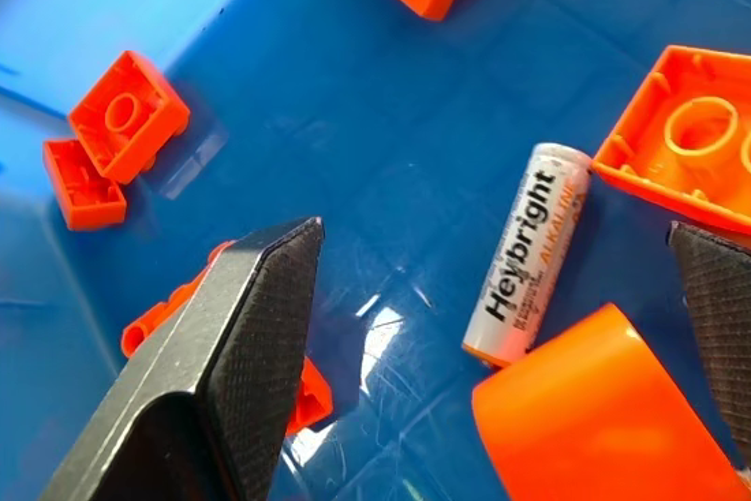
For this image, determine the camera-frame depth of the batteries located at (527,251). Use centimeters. 12.2 cm.
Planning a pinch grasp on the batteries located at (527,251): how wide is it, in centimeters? 1.4 cm.
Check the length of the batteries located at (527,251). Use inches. 2.0 in.
